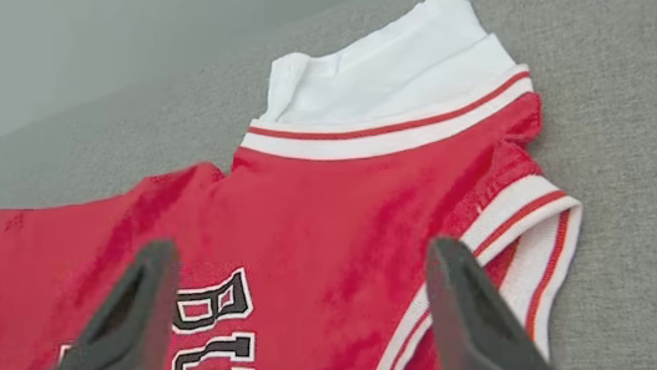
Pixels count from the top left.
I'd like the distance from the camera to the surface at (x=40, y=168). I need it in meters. 0.507 m
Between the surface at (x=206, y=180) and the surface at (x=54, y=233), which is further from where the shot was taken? The surface at (x=54, y=233)
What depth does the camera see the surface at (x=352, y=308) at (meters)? 0.253 m
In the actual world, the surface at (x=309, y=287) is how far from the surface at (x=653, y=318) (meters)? 0.128 m
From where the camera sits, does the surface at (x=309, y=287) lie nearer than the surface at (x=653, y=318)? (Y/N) N
